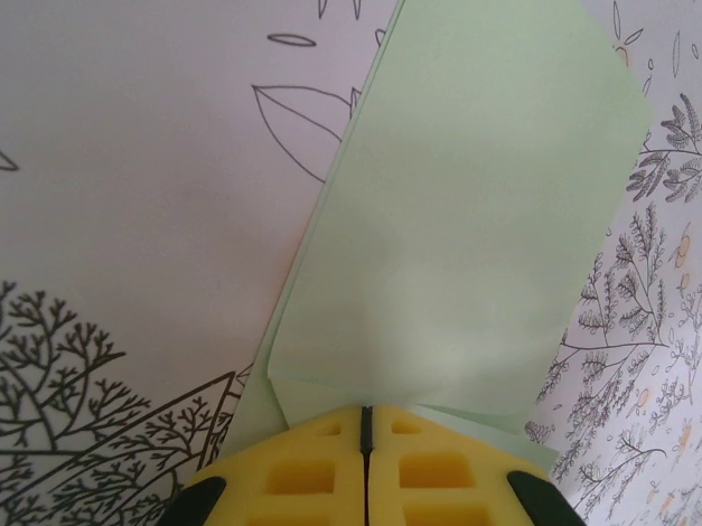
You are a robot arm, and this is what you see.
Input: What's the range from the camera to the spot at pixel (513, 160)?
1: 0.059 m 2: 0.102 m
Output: 2
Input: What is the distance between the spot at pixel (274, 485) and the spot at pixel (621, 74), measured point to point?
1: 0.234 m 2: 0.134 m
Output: 2
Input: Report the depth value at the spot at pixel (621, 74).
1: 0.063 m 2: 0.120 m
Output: 2
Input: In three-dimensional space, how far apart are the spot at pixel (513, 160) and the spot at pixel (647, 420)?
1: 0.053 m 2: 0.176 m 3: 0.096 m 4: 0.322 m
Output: 2
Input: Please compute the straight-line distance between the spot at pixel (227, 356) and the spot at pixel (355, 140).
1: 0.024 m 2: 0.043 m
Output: 2
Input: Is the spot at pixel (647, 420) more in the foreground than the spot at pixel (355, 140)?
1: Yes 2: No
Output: 2
